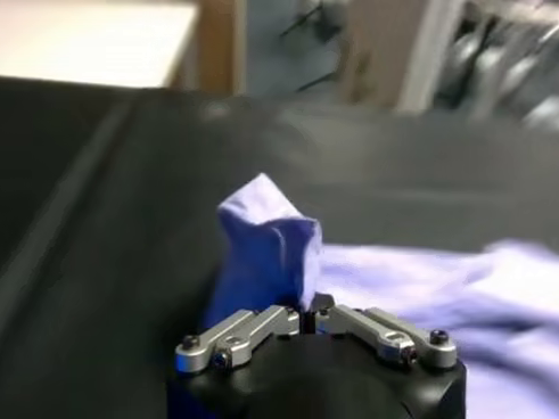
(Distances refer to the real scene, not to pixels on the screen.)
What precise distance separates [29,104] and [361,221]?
1.513 ft

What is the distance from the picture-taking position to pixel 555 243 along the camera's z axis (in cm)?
39.9

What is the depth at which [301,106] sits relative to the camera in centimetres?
56.8

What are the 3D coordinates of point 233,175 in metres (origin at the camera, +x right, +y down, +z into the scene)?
(-0.052, -0.038, 0.431)

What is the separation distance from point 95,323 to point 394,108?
3.989 feet

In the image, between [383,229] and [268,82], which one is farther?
[268,82]

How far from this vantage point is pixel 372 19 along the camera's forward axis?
1402mm

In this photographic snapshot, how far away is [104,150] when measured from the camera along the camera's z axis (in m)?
0.44

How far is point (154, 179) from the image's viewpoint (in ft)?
1.36

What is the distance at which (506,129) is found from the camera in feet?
1.91

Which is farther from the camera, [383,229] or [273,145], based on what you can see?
[273,145]

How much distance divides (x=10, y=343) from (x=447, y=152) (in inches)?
20.62

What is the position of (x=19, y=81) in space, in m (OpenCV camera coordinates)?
(-0.375, -0.185, 0.544)

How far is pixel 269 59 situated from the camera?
9.301 feet

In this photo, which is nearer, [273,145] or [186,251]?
[186,251]

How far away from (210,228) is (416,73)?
1.05m

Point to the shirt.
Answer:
(470, 296)

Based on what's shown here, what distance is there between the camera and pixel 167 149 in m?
0.46
